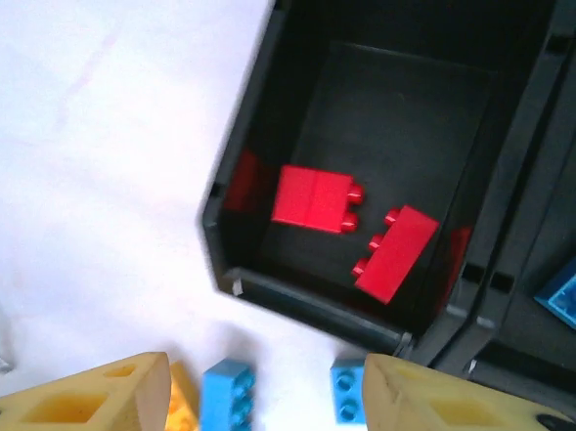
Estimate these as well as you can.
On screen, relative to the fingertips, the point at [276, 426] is lower.
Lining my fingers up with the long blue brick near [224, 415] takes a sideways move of 23 millimetres to the left.
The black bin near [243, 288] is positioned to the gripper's left.
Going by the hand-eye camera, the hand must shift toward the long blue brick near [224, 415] down.
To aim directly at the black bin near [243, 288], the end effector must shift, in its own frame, down.
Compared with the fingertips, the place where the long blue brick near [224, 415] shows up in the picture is lower.
